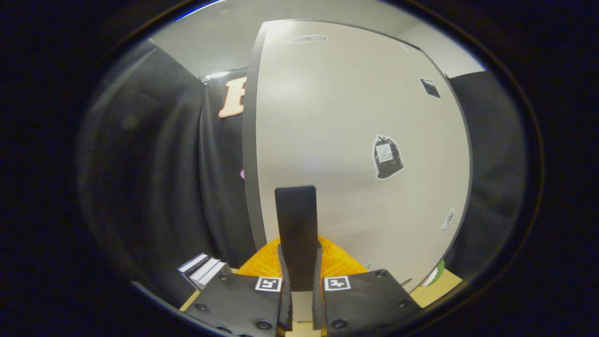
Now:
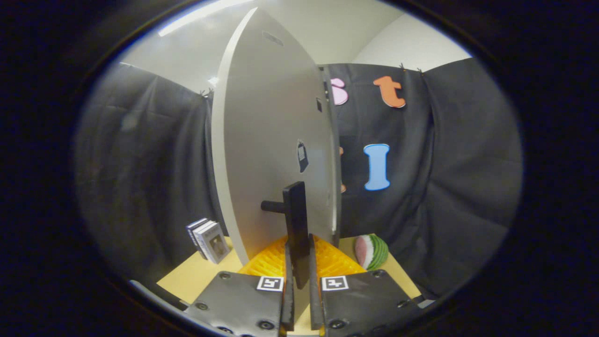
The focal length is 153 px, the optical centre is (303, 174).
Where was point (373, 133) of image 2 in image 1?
hidden
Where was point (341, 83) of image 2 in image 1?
hidden
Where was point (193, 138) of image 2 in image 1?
[184, 132]
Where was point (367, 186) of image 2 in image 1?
hidden
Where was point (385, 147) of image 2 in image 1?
hidden
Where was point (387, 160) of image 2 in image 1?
hidden
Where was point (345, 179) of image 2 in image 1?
hidden
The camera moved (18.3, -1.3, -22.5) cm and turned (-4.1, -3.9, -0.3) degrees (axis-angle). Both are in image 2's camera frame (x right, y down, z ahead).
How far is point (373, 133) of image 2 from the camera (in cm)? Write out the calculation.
Same point in image 1: hidden, so can't triangulate
Depth ≈ 85.0 cm
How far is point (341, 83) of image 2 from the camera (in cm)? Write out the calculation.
Same point in image 1: hidden, so can't triangulate
Depth ≈ 81.6 cm
